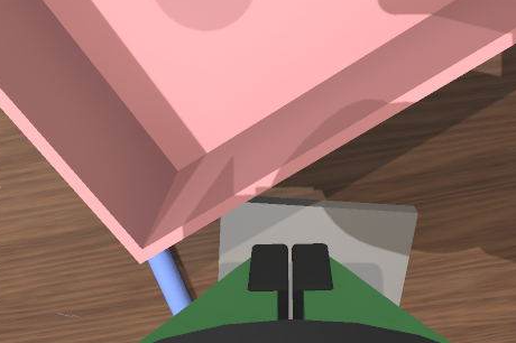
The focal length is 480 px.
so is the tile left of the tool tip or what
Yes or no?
No.
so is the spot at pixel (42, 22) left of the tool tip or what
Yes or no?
Yes.
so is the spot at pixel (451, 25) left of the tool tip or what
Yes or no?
No.
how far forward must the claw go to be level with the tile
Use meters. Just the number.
0.078
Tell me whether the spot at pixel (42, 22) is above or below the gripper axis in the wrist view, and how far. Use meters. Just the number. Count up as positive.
0.044
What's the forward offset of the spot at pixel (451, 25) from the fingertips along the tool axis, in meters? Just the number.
0.061
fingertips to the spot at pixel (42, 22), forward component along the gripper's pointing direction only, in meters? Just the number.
0.070
